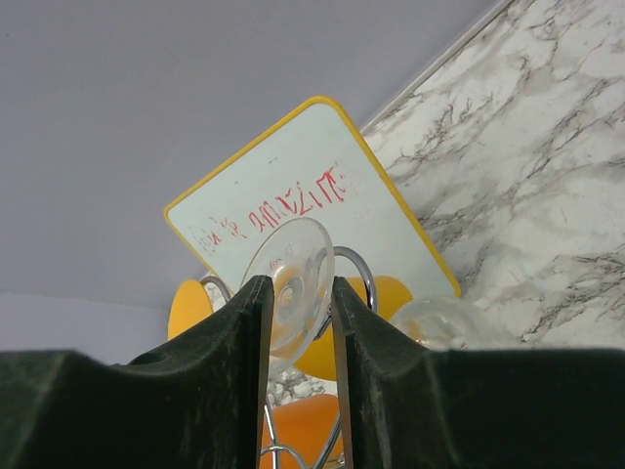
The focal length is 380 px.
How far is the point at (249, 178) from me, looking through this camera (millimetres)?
Roughly 456mm.
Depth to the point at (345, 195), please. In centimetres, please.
Roughly 41.3cm.
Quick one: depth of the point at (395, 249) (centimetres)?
Roughly 42.8cm.
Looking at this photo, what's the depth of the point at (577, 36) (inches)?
Roughly 17.4in.
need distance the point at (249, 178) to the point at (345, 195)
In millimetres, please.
Roughly 121mm.
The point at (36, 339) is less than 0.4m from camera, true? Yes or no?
No.
